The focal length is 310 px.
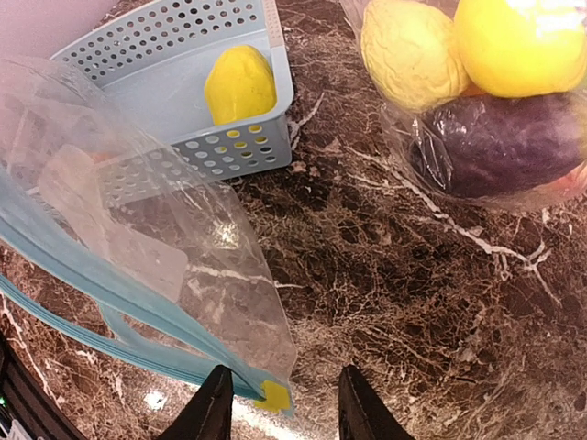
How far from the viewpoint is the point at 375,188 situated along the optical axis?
24.2cm

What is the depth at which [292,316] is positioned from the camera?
22.4 centimetres

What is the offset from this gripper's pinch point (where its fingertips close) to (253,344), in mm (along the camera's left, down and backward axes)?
(23, 38, -123)

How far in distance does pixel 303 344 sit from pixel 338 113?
197mm

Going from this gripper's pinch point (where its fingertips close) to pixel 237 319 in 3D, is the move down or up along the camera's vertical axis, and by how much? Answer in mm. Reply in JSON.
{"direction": "down", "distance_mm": 22}

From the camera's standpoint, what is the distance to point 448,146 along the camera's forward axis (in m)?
0.17

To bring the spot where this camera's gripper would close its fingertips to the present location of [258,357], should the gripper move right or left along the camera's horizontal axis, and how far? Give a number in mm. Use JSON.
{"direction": "left", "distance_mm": 20}

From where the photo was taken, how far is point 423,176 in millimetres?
195

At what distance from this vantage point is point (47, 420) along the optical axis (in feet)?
0.75

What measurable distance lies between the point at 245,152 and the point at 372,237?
0.373ft

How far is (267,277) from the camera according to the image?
0.24 metres

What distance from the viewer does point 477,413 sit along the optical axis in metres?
0.17

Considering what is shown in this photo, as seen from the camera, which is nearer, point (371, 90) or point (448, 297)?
point (448, 297)

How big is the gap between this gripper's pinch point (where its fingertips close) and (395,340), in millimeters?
141

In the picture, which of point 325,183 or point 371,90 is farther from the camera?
point 371,90

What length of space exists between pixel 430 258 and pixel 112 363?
0.938 ft

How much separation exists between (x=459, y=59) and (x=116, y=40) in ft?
1.17

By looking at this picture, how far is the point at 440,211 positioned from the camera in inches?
8.94

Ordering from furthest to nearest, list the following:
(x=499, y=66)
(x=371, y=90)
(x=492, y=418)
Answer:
(x=371, y=90)
(x=492, y=418)
(x=499, y=66)

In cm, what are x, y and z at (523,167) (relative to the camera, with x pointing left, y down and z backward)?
(-13.6, -3.0, -14.2)

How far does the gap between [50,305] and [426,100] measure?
15.43 inches

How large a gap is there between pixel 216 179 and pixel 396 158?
0.496ft

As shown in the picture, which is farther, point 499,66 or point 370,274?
point 370,274

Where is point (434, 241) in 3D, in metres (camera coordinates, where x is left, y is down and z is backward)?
(-0.114, 0.016, -0.221)

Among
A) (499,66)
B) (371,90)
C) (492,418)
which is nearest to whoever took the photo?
(499,66)

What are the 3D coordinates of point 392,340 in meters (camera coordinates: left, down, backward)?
(-0.077, 0.086, -0.206)

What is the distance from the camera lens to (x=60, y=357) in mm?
247
